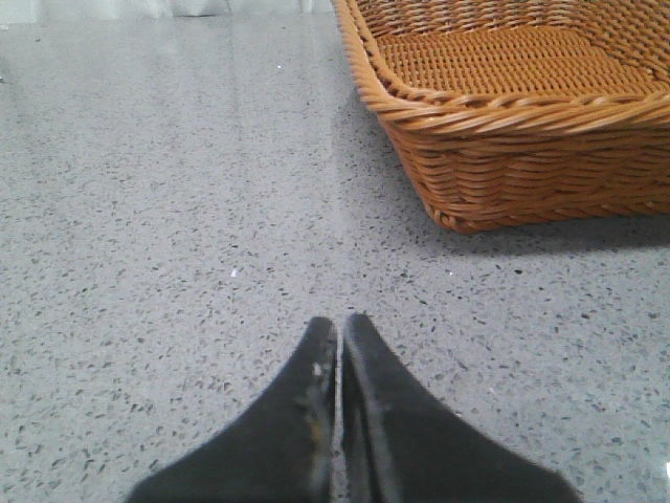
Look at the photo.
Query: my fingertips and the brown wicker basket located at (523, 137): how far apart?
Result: About 10.5 cm
